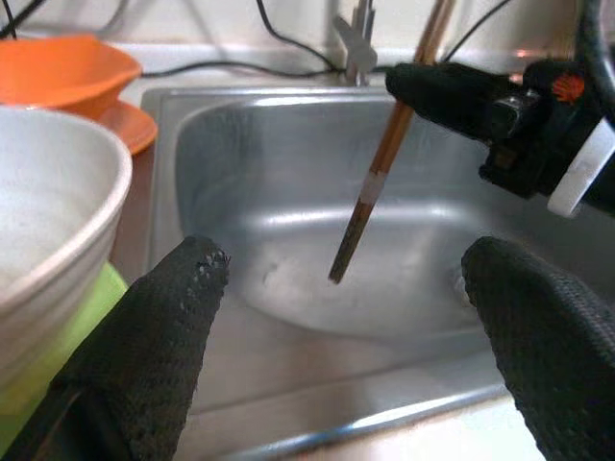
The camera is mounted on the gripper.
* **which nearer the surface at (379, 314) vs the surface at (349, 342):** the surface at (349, 342)
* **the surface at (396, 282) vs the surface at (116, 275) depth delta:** 31.6 centimeters
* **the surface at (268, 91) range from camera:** 46.1 centimeters
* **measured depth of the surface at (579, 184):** 15.8 centimeters
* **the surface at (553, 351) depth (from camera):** 6.7 centimeters
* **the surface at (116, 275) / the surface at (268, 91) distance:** 34.5 centimeters
